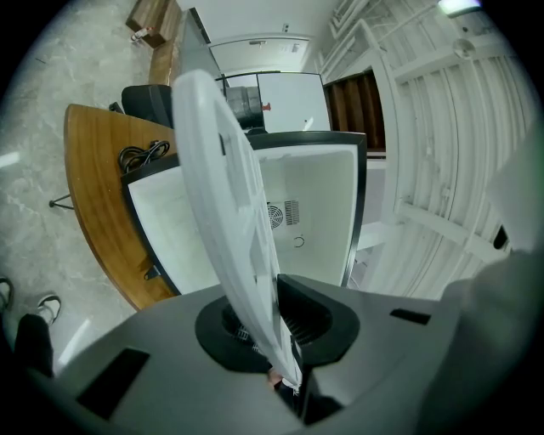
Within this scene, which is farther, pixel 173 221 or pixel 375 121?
pixel 375 121

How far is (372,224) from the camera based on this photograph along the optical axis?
1.504 metres

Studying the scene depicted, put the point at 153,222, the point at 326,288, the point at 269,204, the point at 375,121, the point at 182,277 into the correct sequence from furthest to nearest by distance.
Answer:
the point at 375,121 > the point at 269,204 > the point at 182,277 > the point at 153,222 > the point at 326,288

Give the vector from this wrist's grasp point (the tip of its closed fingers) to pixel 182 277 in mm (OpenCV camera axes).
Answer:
(-235, 102, 156)

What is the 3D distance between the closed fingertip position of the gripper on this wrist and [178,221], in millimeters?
324

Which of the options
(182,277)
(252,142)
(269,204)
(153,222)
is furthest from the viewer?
(269,204)

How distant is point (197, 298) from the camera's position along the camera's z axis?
0.205ft

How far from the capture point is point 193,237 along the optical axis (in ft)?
1.185

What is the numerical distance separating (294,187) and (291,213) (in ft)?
0.290

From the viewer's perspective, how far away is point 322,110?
1311 millimetres

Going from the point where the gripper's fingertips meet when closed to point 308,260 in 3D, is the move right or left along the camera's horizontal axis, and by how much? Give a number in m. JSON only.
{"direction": "right", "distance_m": 0.127}

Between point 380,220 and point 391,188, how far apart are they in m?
0.500

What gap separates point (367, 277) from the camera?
1837 millimetres

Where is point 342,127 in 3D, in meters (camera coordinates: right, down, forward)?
(1.059, -1.347, 1.590)

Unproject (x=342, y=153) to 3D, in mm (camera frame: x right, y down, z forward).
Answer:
(117, -105, 186)

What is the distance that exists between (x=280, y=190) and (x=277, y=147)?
23.0 centimetres

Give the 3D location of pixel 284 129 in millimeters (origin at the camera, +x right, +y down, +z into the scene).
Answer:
(140, -1040, 1369)

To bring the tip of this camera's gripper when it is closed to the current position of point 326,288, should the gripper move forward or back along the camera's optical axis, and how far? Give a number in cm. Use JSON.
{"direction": "back", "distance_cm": 3.6}

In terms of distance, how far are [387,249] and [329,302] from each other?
7.204ft

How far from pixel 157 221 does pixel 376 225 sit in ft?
6.833

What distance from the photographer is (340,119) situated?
1.544 meters

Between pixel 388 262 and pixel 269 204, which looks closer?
pixel 269 204

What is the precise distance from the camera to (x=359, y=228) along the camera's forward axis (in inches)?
9.08

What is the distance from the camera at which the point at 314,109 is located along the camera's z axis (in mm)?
1303

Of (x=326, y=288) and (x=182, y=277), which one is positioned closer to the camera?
(x=326, y=288)

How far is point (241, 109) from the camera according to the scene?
1.468m

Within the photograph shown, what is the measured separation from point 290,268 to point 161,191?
475 millimetres
